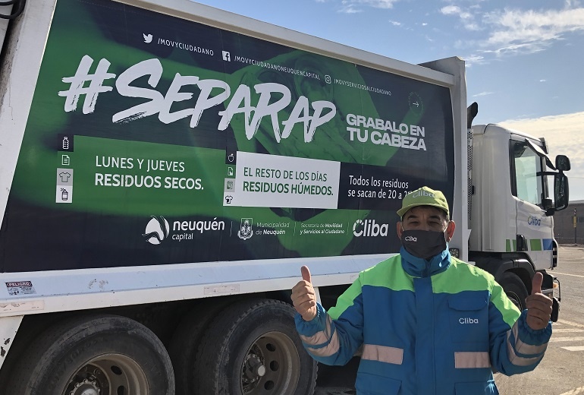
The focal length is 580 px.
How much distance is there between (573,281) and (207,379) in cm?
1441

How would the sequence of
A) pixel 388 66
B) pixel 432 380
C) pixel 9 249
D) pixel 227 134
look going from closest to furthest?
pixel 432 380
pixel 9 249
pixel 227 134
pixel 388 66

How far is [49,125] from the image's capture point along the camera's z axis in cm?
338

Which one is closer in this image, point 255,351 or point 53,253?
point 53,253

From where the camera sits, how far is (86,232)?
355cm

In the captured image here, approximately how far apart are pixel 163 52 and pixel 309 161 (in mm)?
1499

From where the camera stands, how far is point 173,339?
4371 millimetres

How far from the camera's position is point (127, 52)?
3754 millimetres

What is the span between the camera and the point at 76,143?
3490 millimetres

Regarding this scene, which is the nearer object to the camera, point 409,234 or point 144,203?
point 409,234

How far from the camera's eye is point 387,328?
2355 millimetres

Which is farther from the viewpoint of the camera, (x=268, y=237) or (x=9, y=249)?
(x=268, y=237)

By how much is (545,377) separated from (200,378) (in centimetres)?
396

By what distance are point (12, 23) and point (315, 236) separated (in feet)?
8.95

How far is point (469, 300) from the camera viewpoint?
2.37 m

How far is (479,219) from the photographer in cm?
722

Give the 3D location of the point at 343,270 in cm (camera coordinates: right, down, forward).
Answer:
(45, 64, 505)

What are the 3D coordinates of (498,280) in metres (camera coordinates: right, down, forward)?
(2.46, 0.99, 6.89)

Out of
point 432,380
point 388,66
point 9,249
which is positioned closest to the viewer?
point 432,380

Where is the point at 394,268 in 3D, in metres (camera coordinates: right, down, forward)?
(0.44, 0.31, 2.49)

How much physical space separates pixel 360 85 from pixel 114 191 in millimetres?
2586

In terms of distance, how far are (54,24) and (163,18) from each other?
788 millimetres

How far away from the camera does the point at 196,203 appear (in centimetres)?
405
